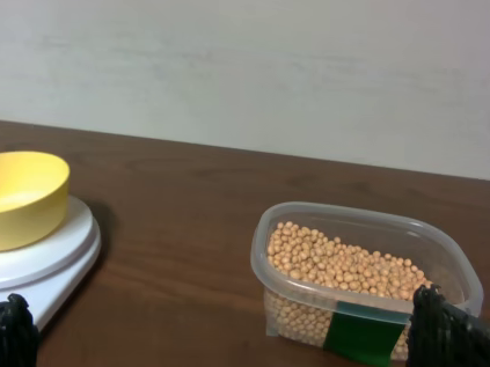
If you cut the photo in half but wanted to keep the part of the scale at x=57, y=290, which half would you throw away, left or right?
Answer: Right
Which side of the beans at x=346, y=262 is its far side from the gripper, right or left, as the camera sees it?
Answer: Right
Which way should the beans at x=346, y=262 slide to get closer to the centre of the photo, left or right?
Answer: Left
